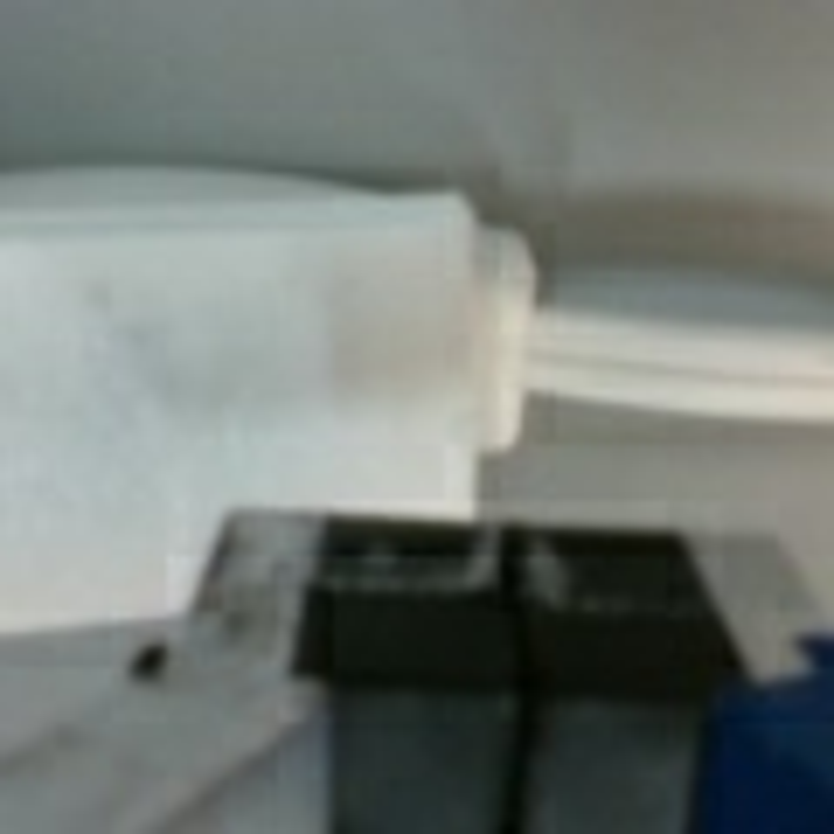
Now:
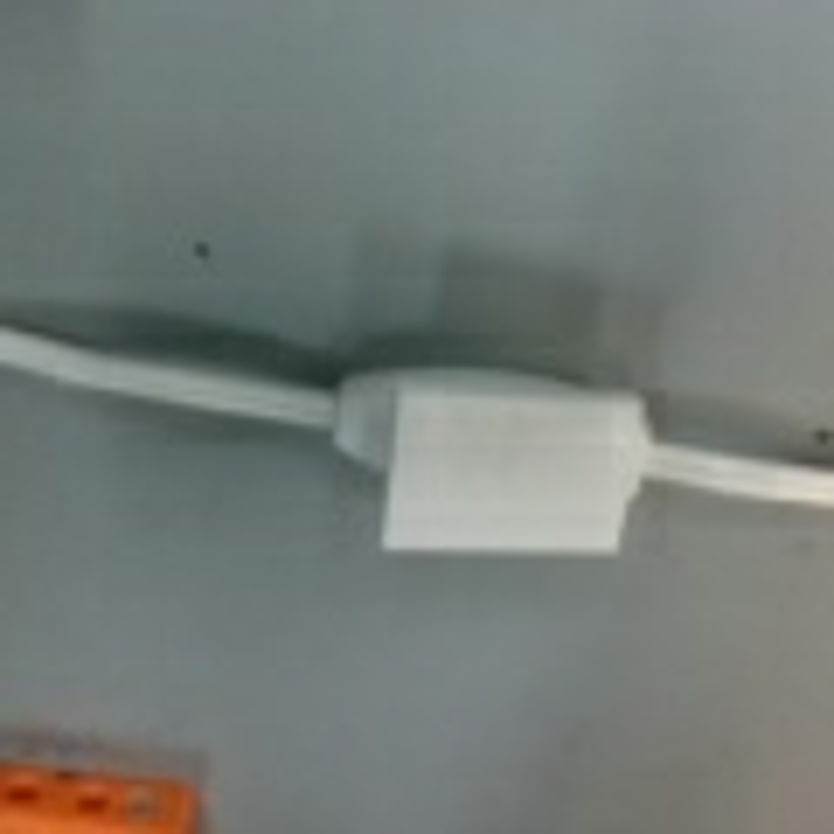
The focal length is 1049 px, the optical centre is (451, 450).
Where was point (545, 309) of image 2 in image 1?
out of view
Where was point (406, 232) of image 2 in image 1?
out of view
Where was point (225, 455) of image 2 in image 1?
out of view
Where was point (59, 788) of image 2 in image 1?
out of view
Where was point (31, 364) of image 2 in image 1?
out of view
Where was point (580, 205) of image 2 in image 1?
out of view
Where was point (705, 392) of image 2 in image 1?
[670, 171]
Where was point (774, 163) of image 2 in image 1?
out of view
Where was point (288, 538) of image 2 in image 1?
out of view
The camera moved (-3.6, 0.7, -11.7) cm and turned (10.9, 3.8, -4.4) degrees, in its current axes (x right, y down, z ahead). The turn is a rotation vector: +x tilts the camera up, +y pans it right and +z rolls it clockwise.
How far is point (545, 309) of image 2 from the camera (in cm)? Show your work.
Match in image 1: out of view, so can't triangulate
Depth by eye ≈ 19.8 cm
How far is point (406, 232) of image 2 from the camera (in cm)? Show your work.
Match in image 1: out of view, so can't triangulate
Depth by eye ≈ 19.3 cm
